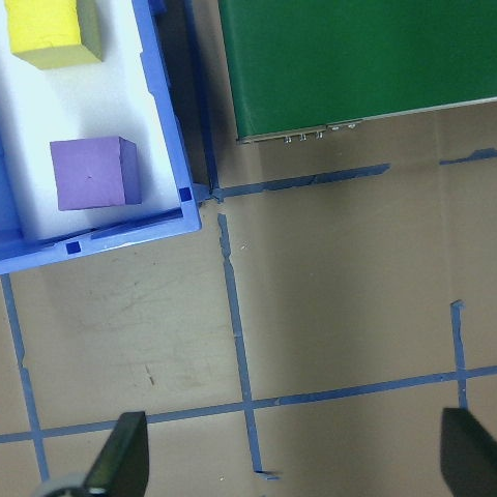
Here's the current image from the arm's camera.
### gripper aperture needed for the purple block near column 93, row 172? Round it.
7 cm

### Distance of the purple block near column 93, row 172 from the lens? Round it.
41 cm

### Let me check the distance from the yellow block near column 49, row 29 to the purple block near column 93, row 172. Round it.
12 cm

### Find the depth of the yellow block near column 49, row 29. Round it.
40 cm

